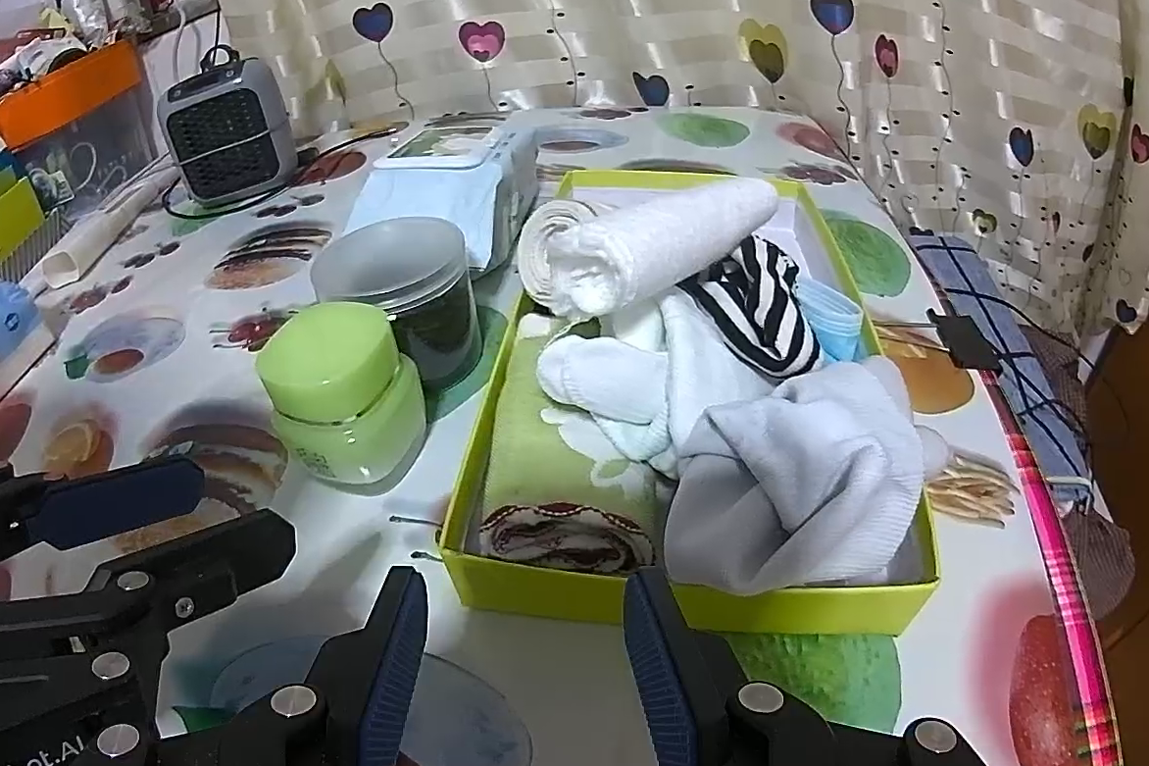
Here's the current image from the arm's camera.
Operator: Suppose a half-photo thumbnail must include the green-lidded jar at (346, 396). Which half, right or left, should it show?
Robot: Left.
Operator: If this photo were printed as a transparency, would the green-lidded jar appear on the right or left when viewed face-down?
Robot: Right.
